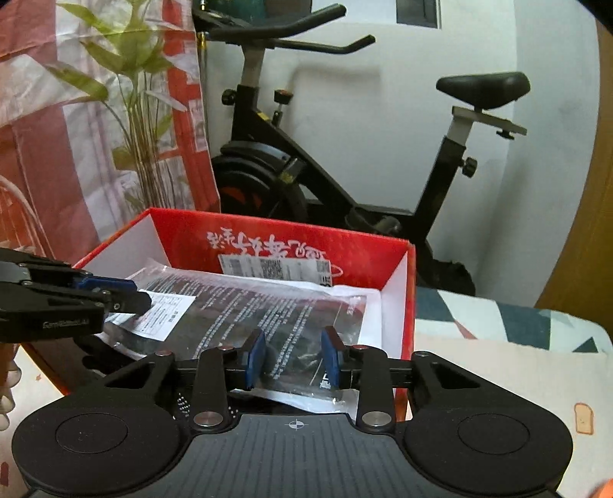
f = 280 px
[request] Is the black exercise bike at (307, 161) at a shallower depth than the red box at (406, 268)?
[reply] no
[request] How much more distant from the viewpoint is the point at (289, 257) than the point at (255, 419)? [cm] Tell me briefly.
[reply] The point at (289, 257) sits 22.8 cm further back.
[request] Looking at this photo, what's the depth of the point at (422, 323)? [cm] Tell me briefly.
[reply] It's roughly 33.0 cm from the lens.
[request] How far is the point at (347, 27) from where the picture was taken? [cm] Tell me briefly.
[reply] Depth: 70.0 cm.
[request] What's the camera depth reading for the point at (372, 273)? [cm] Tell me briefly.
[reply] 26.3 cm, roughly.
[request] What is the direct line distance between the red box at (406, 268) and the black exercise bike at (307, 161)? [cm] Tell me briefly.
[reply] I get 64.1 cm.
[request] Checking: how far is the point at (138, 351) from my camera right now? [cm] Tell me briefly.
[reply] 15.9 cm from the camera.
